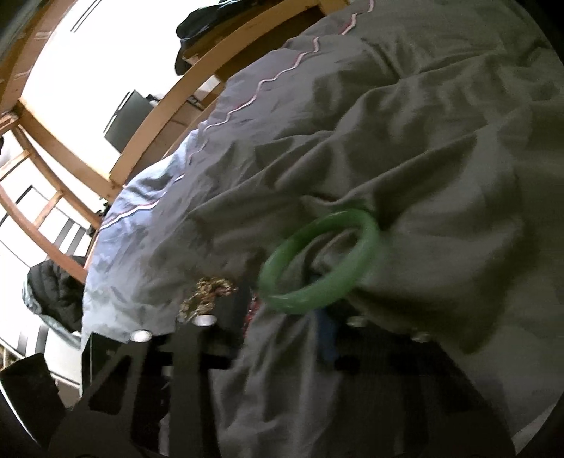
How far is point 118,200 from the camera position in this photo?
480 mm

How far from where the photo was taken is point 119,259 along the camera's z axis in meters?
0.386

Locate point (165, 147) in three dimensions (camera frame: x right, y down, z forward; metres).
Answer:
(-1.067, -0.742, 1.702)

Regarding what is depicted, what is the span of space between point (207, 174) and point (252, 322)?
17.9 cm

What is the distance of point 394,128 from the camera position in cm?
12.0

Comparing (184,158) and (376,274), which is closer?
(376,274)

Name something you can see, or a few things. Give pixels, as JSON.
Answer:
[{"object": "bangle", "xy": [319, 262]}]

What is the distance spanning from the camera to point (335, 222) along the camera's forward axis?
0.120 metres

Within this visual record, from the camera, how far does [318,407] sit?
6.9 centimetres

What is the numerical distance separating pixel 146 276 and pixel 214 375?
179 millimetres

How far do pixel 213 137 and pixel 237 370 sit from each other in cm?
31.9

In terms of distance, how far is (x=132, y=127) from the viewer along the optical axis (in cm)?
134.6

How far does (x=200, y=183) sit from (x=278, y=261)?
0.167m

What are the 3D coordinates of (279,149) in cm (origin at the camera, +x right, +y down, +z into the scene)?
(-0.2, -7.2, 19.1)

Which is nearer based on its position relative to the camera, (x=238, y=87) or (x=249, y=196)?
(x=249, y=196)

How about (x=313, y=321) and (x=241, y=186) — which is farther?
(x=241, y=186)

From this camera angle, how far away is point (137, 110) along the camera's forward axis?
50.48 inches

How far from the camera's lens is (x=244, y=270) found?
16.5 cm
